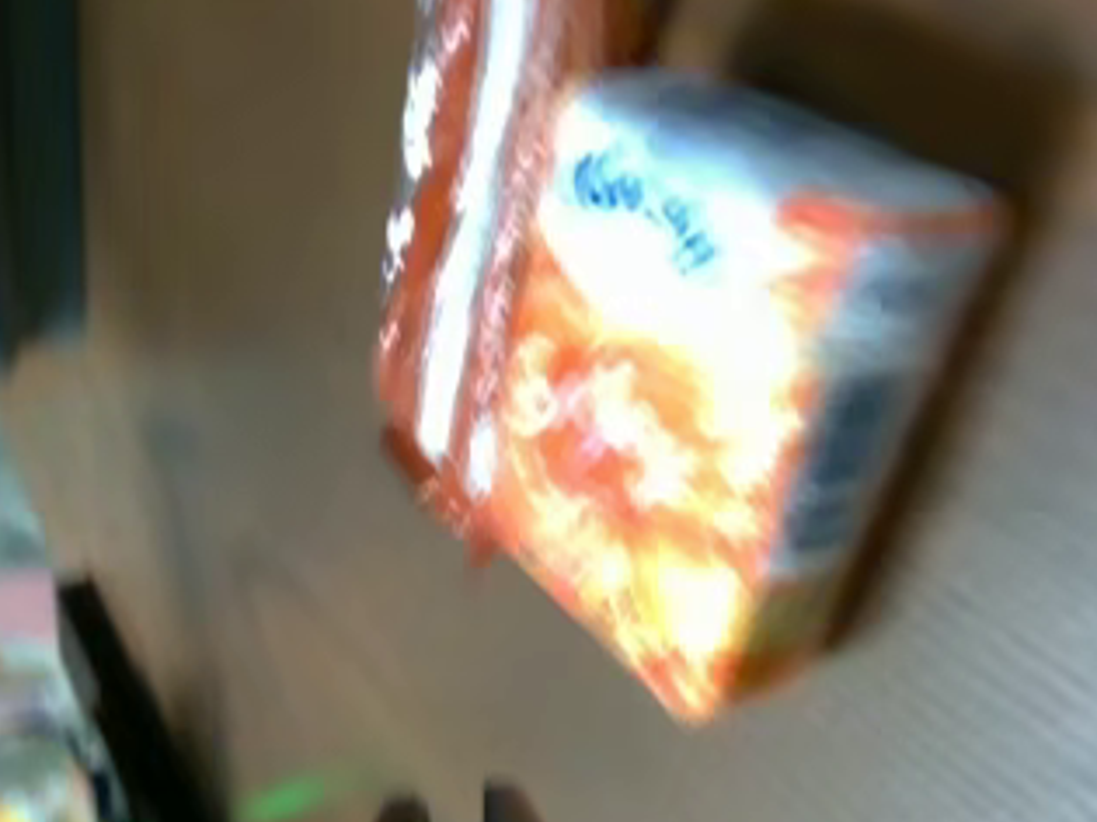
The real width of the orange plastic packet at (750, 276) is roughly 0.05 metres.
